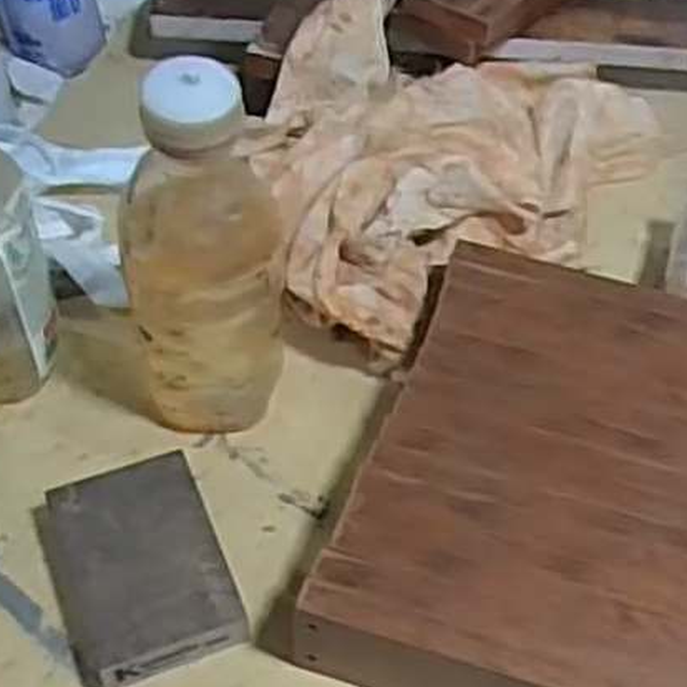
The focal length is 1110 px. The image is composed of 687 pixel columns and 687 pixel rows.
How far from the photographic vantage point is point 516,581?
47.8 centimetres

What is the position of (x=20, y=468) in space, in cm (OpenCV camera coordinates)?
(-16.7, 6.5, 57.9)

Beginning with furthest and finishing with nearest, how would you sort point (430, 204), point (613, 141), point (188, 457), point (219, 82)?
point (613, 141) → point (430, 204) → point (188, 457) → point (219, 82)

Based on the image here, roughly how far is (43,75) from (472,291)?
370mm

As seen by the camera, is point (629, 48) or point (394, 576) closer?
point (394, 576)

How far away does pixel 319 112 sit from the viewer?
654 mm

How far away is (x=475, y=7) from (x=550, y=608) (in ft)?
1.264

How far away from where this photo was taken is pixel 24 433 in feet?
1.942

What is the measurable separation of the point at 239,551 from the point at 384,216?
0.198 meters

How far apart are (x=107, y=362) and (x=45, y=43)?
264 mm

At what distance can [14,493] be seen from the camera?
1.868ft

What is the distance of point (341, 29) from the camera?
0.670 meters

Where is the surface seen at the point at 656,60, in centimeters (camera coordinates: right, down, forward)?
(21.1, -19.0, 75.3)

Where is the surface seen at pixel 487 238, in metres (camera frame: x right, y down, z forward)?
(0.085, -0.062, 0.659)

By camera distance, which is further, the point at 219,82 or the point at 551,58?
the point at 551,58

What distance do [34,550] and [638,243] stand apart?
15.98 inches

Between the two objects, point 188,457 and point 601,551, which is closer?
point 601,551

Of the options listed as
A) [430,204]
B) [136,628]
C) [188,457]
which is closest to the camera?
[136,628]

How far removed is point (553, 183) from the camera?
0.690 meters

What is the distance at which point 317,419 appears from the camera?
1.982 ft

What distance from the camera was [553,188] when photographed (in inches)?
27.19

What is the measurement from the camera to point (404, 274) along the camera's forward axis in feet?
2.041

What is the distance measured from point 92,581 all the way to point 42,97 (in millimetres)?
392
